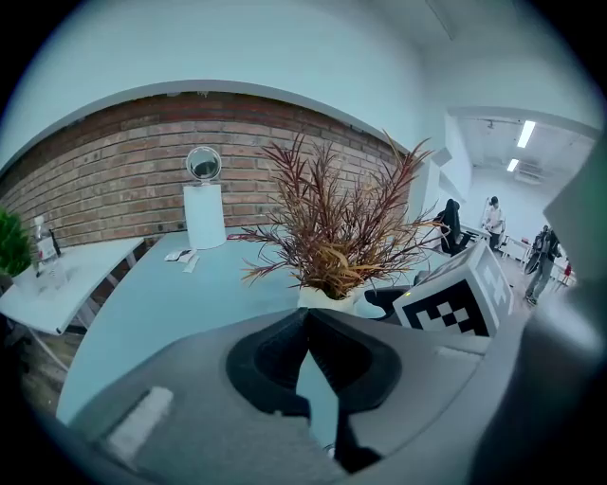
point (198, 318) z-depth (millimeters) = 201
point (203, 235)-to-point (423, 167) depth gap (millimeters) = 671
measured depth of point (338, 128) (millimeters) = 696
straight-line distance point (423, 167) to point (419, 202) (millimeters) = 372
